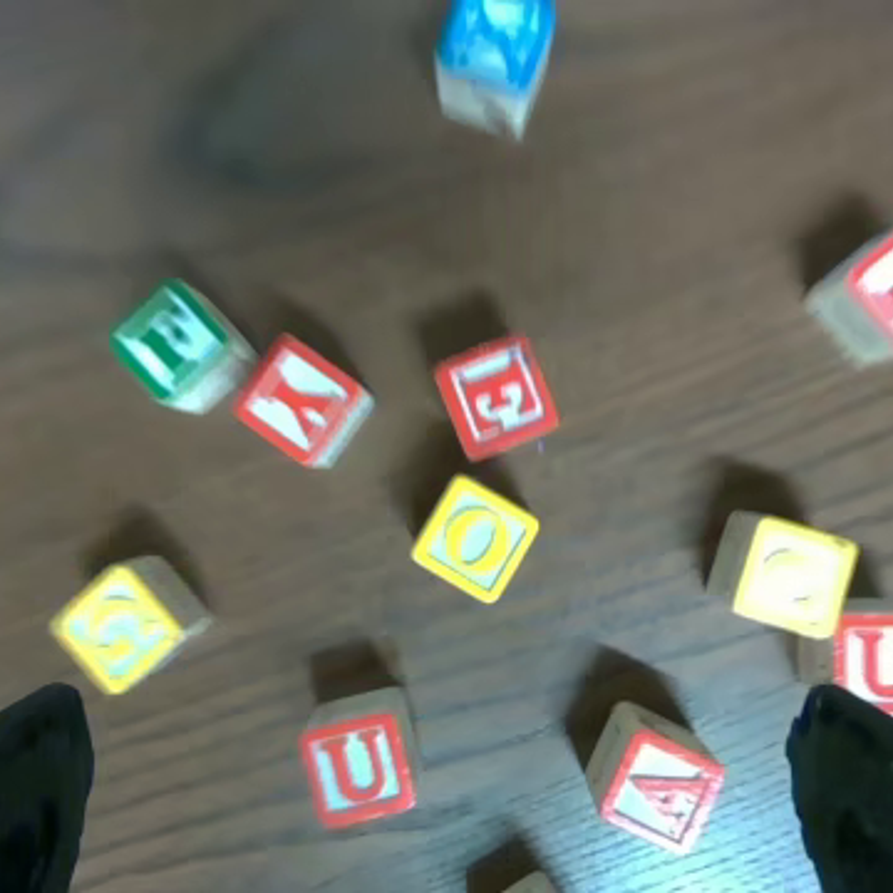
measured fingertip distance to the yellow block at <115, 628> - 182 millimeters
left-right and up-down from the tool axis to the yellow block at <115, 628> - 97 millimeters to the left, 87 millimeters down
